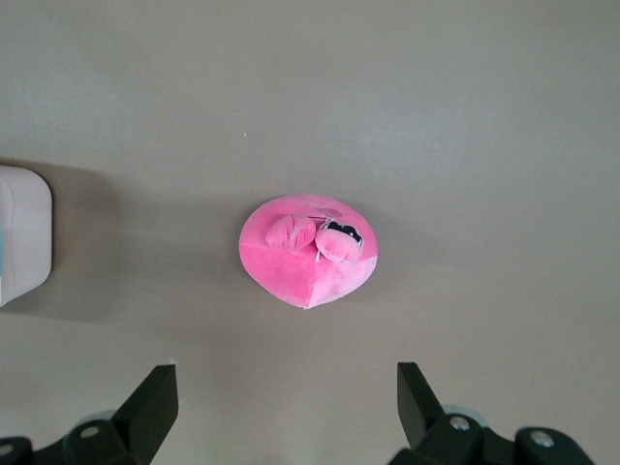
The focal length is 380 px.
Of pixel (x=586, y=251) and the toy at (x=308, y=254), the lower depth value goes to the toy at (x=308, y=254).
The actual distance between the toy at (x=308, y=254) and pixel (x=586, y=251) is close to 17.7 in.
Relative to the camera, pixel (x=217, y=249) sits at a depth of 23.7 in.
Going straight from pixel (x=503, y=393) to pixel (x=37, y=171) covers 33.2 in.
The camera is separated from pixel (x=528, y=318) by 23.5 in.
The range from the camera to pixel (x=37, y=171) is 23.4 in.
